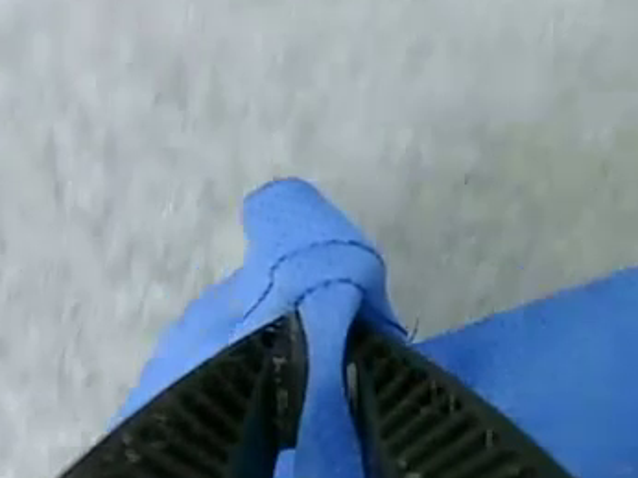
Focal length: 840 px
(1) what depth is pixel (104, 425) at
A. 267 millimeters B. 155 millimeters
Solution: A
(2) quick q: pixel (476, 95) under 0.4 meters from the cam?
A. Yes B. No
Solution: A
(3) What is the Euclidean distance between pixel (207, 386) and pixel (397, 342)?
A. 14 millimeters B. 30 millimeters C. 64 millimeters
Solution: B
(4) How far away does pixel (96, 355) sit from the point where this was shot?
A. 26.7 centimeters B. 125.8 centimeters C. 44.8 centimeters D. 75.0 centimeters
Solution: A
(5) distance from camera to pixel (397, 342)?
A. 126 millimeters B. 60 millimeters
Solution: A
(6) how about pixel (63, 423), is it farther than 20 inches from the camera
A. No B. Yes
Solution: A
